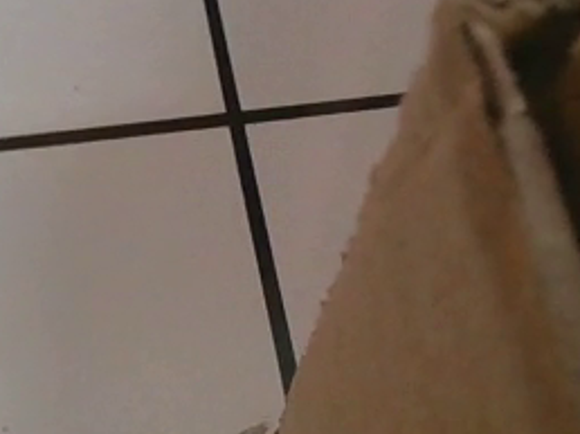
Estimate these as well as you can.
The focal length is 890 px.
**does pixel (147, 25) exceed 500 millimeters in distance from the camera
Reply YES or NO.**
NO.

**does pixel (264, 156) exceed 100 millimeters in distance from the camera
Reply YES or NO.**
YES.

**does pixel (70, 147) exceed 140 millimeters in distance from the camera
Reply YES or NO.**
YES.

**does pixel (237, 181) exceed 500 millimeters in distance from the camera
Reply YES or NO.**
NO.

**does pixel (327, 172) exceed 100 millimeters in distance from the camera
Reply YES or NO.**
YES.

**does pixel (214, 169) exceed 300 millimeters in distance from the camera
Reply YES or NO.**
NO.

